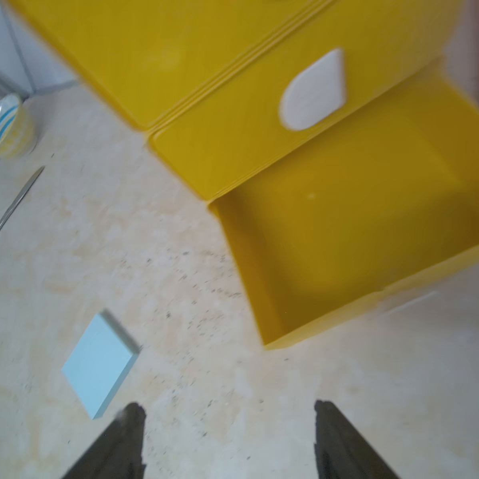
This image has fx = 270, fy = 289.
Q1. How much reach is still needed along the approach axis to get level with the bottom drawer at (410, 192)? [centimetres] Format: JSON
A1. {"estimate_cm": 15.9}

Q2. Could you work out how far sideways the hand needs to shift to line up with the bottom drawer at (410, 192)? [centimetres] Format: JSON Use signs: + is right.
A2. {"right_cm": 14.7}

